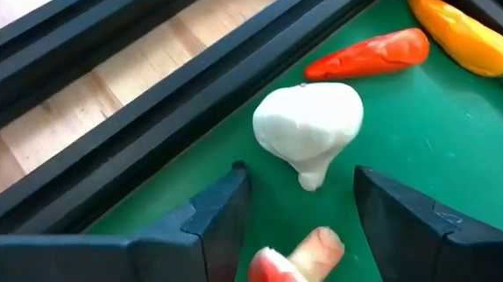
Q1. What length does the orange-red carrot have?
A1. roughly 56mm

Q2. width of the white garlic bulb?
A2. roughly 36mm

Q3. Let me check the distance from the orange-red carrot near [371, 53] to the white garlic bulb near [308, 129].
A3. roughly 50mm

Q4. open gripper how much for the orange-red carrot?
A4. roughly 15mm

